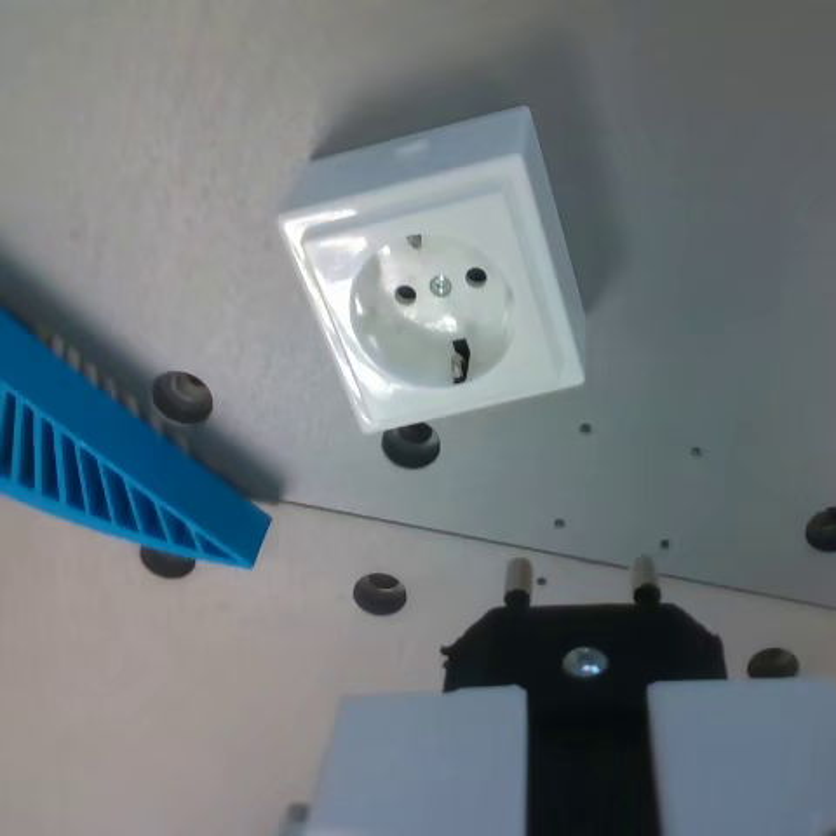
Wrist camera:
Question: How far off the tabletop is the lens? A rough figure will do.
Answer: 29 centimetres

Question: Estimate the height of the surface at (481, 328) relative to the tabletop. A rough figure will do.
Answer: 4 centimetres

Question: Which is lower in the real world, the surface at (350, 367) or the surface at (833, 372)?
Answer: The surface at (833, 372)

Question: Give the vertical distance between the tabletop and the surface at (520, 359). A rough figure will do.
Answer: 5 centimetres

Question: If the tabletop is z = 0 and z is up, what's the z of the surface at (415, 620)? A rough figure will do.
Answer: 0 centimetres

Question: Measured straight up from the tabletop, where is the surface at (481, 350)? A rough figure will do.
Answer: 4 centimetres

